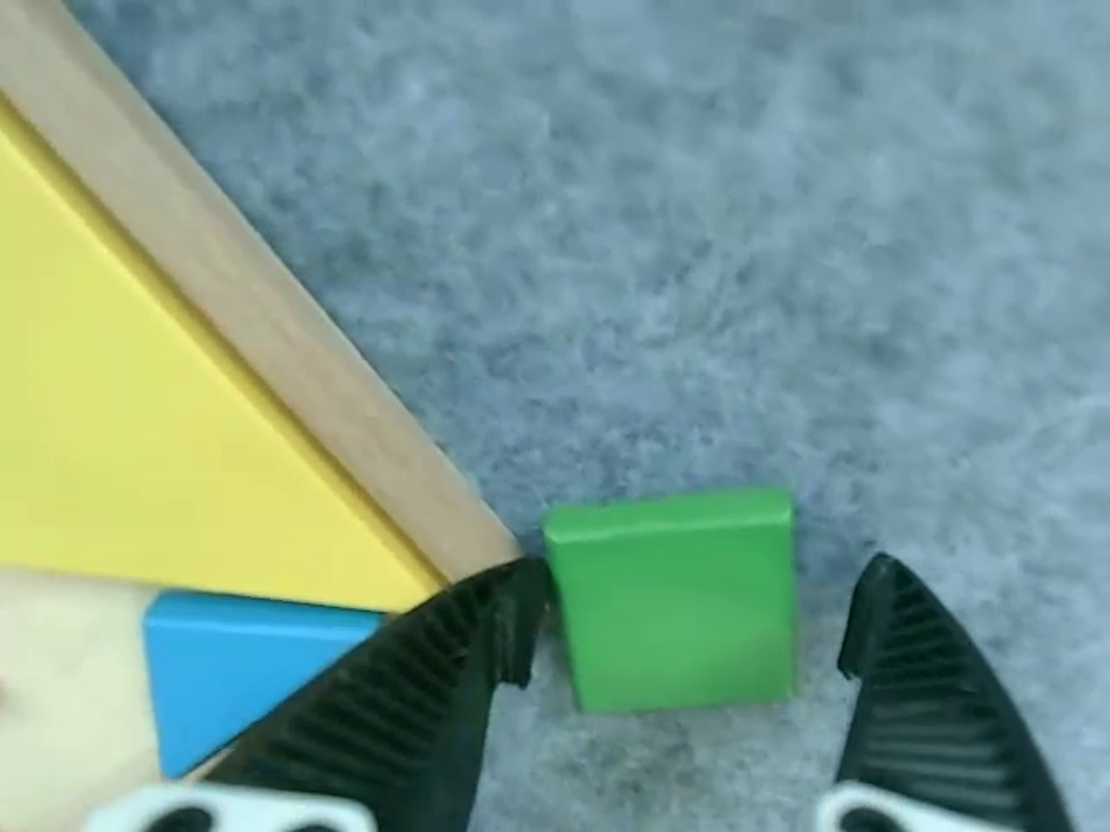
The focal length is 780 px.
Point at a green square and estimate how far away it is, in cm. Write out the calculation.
Position in the image: (679, 598)
Edge pixels: (561, 611), (794, 591)
Apparent size = √((794 − 561)² + (611 − 591)²) = 234 px
Real size ≈ 3.4 cm
Distance from the camera = focal length × real size / apparent size = 780 × 3.4 / 234 = 11.3 cm
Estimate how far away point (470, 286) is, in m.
0.105
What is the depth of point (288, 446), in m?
0.106
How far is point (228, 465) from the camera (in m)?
0.107
